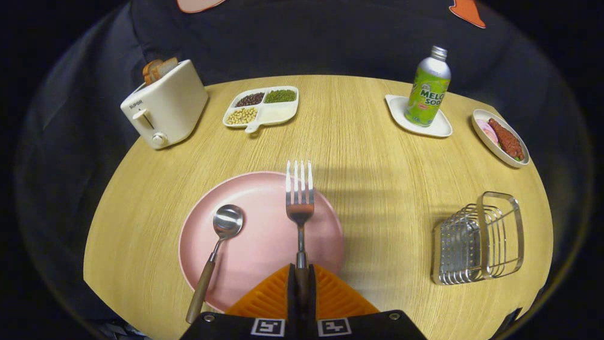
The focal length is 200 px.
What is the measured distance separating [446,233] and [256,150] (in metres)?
0.33

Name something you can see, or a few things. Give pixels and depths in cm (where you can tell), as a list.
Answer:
- wire cutlery holder (478, 239)
- spoon (216, 251): 21.1 cm
- fork (300, 200)
- pink plate (261, 245): 22.9 cm
- white toaster (165, 106): 30.1 cm
- green soda bottle (428, 88): 26.5 cm

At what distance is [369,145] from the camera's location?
12.97 inches

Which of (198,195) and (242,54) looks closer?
(198,195)

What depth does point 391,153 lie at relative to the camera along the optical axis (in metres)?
0.31

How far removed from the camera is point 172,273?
0.676ft

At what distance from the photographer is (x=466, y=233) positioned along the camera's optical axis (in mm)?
175

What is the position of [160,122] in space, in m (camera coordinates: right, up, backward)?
(-0.286, 0.120, -0.319)

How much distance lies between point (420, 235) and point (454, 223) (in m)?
0.05

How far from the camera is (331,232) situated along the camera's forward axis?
0.722ft

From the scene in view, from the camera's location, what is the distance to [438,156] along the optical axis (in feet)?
0.97

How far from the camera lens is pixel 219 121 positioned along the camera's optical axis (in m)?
0.43

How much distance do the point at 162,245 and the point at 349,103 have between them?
490 millimetres

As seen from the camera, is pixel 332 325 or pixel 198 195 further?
pixel 198 195

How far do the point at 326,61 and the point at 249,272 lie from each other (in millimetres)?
671

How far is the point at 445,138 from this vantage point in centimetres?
32.2

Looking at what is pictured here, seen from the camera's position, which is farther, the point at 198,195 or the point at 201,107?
the point at 201,107

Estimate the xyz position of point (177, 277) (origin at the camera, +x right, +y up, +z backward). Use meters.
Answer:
(-0.183, -0.173, -0.202)
